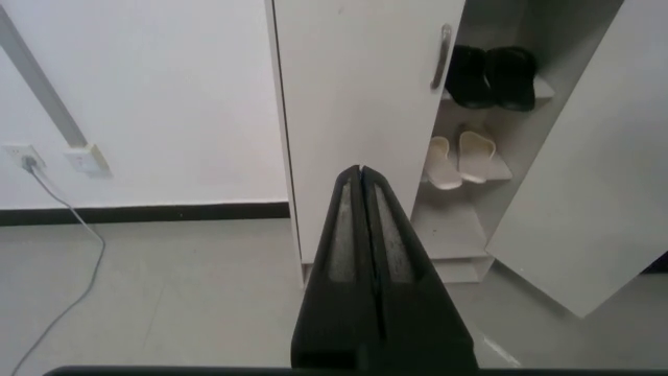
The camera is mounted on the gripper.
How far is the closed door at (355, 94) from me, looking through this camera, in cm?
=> About 57.6 cm
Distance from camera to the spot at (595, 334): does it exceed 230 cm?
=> Nope
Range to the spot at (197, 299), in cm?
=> About 104.9 cm
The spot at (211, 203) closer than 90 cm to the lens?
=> Nope
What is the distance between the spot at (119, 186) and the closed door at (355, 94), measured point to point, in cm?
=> About 92.1 cm
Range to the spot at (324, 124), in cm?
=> About 61.5 cm
